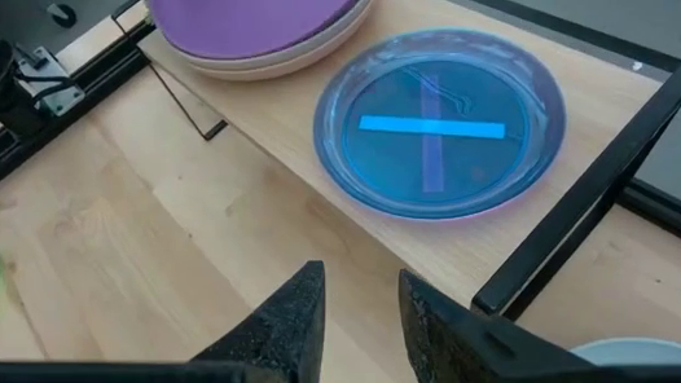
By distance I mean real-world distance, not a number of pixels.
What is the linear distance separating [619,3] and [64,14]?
2.728 metres

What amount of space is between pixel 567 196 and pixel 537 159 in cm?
4.3

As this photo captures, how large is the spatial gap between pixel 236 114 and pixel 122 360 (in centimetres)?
27.1

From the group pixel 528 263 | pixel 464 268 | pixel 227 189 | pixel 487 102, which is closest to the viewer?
pixel 528 263

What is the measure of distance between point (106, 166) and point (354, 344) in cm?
39.8

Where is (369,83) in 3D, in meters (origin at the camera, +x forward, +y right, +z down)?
(0.313, 0.021, -0.079)

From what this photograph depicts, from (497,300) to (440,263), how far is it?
0.160 feet

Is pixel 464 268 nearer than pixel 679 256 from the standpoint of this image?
Yes

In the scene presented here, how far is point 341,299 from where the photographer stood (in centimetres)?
38.7

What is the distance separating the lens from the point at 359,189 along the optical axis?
26.4 cm

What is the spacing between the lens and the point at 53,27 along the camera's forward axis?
2.312 metres

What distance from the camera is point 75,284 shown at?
1.462 ft

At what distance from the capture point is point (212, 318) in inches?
15.68

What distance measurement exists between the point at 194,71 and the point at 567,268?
367 millimetres

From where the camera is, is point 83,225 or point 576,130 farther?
point 83,225

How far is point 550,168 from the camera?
256 millimetres

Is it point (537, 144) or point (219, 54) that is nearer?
point (537, 144)

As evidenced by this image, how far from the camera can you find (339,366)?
0.357m

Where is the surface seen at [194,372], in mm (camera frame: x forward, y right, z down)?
(34, -12, 15)

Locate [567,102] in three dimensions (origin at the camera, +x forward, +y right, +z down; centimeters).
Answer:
(27.9, 14.5, -5.7)

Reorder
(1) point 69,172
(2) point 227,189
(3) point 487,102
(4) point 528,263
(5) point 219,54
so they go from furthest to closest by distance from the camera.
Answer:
(1) point 69,172 > (2) point 227,189 > (5) point 219,54 > (3) point 487,102 > (4) point 528,263

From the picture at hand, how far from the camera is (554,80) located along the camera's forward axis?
27.1cm

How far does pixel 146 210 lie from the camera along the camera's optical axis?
48.2 cm
